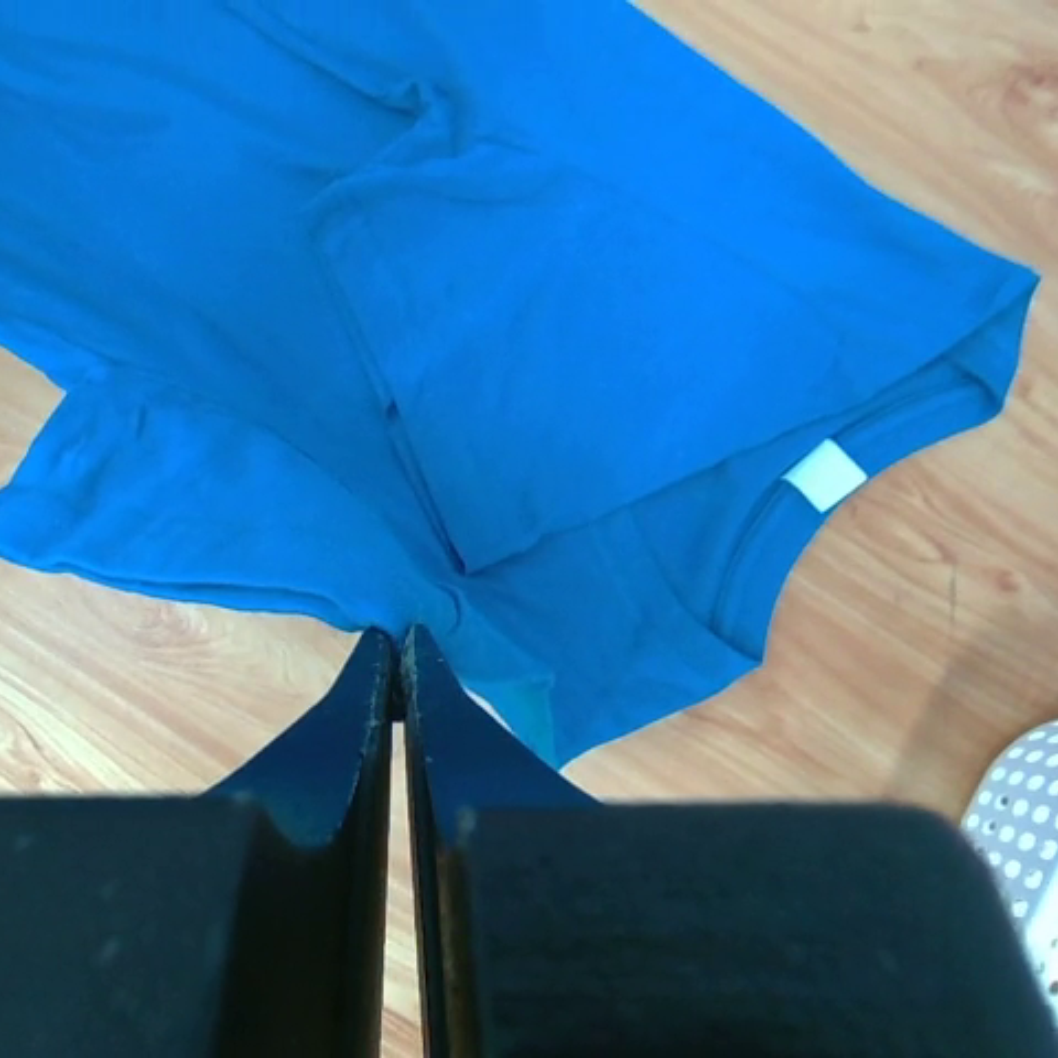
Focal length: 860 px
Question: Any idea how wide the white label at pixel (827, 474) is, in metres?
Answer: 0.023 m

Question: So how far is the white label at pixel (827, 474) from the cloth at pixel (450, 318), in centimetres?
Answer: 16.9 cm

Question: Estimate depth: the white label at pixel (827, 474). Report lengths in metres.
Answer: 0.352 m

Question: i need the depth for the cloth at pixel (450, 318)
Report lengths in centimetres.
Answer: 35.2 cm

